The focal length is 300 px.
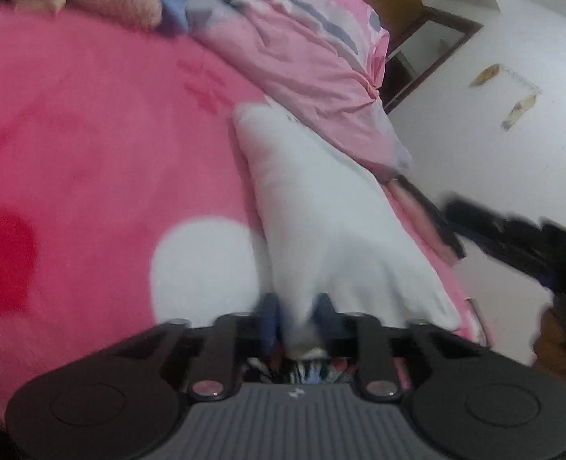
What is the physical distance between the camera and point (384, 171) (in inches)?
32.77

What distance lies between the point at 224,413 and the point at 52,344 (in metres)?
0.07

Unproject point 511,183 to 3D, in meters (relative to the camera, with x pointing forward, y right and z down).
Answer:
(1.331, 1.335, -0.280)

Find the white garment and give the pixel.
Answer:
(325, 215)

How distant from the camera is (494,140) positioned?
1.47 m

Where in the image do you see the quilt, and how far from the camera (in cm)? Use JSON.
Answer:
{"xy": [313, 54], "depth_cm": 66.2}

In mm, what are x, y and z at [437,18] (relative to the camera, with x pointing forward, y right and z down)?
(2096, 1530, -2151)

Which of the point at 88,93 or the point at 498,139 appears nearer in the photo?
the point at 88,93

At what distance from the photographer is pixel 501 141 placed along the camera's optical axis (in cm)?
142.8

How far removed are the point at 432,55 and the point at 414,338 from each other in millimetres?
2993

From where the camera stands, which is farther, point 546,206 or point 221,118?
point 546,206

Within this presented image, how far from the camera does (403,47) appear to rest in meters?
2.48

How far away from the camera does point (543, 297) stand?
1040mm

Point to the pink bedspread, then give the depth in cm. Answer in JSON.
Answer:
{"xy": [94, 168], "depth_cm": 13.2}

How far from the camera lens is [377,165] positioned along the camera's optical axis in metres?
0.79

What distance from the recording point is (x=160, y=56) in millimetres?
331

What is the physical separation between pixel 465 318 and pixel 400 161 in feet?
1.78

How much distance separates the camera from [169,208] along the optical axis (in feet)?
0.52

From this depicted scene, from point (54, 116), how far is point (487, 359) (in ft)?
0.74

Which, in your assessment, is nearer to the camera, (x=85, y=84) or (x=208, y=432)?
(x=208, y=432)
